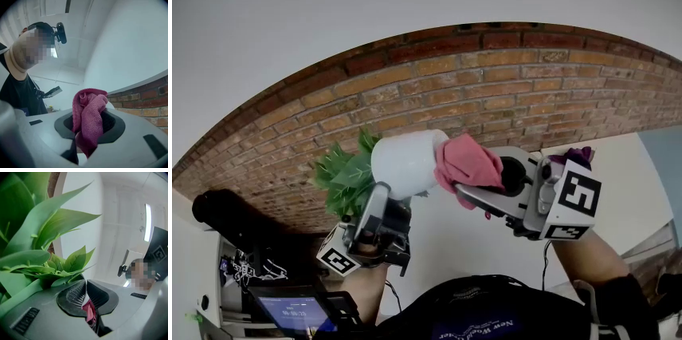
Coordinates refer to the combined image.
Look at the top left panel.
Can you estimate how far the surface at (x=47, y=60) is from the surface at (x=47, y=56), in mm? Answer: 307 mm
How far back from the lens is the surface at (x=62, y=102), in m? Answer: 2.277 m
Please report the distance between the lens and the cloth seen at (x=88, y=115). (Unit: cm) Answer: 7.2 cm
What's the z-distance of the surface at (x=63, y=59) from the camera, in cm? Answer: 254.5 cm
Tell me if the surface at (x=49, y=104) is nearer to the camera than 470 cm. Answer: Yes
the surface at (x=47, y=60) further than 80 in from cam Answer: Yes
